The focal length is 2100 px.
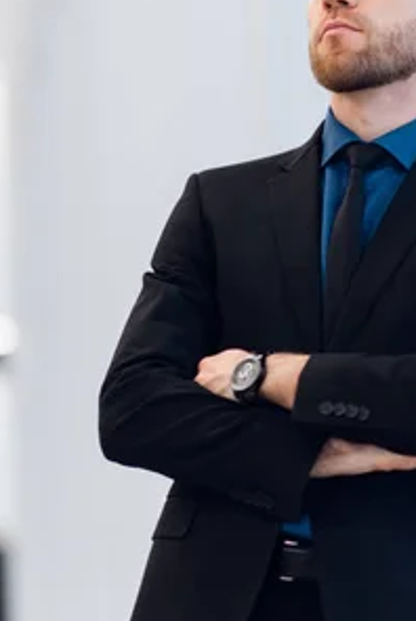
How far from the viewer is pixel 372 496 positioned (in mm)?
2448

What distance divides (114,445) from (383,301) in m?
0.38

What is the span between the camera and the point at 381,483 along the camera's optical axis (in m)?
2.46

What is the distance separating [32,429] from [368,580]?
517 cm

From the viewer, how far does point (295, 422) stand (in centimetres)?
245

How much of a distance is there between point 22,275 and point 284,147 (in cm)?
346

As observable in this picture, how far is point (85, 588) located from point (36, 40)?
2.08 metres

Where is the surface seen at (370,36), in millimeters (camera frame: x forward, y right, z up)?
(2613, 203, 342)

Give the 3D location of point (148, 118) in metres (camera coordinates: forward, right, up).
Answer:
(5.74, -0.16, 0.53)

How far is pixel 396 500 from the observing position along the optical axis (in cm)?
245

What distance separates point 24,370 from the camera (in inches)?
299

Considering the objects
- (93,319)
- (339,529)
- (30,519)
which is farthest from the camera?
(30,519)

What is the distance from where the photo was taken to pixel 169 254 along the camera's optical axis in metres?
2.73

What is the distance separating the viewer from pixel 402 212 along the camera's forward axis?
2570 millimetres

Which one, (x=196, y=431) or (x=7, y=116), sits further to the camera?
(x=7, y=116)

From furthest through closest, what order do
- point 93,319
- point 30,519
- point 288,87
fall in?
point 30,519, point 93,319, point 288,87

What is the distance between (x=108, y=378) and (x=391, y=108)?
0.50 meters

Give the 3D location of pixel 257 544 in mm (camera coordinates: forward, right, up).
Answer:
(2436, 57, -269)

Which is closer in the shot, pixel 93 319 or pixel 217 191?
pixel 217 191

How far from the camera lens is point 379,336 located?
252 cm

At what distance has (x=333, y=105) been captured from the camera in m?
2.69

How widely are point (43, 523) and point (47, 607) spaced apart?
31 cm
